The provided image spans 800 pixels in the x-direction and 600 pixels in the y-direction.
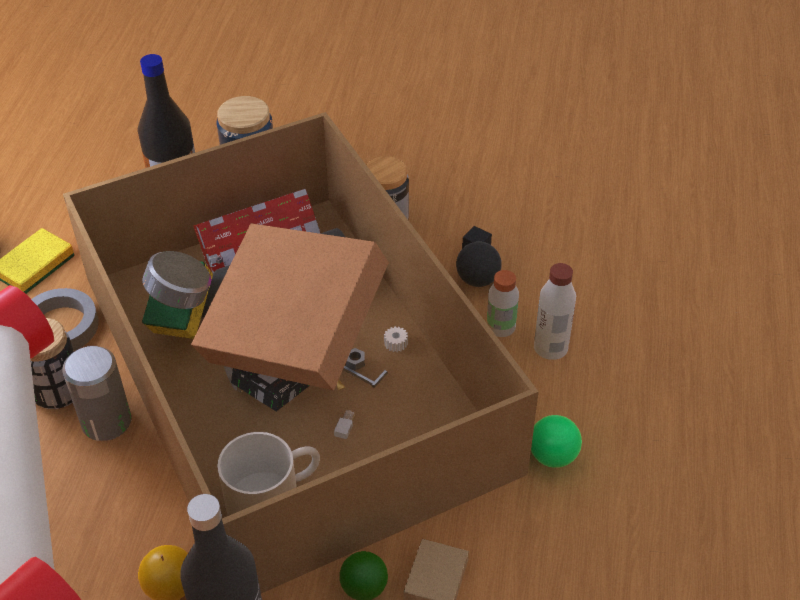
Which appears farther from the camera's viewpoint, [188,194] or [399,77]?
[399,77]

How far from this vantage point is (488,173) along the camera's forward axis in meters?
1.877

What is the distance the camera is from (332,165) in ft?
5.741

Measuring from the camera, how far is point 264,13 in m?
2.202

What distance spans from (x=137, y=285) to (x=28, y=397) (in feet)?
1.815

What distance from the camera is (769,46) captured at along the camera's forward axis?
2.120m

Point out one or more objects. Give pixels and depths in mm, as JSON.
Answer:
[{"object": "bottle", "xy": [503, 304], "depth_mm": 1583}, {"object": "ball", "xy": [556, 441], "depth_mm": 1433}]

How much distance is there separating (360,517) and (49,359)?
0.461 metres

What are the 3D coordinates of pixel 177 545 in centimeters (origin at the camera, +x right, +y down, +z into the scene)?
(-27.2, 30.0, 140.2)

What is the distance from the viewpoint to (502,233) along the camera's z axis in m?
1.779

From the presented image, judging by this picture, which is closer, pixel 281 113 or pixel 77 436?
pixel 77 436

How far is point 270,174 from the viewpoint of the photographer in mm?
1736

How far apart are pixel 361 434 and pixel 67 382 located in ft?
1.246

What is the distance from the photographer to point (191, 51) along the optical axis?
2.117m

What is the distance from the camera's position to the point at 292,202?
1705 mm

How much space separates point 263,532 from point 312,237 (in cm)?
38.6

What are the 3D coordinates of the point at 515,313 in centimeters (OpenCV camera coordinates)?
(16.2, 1.9, 160.9)
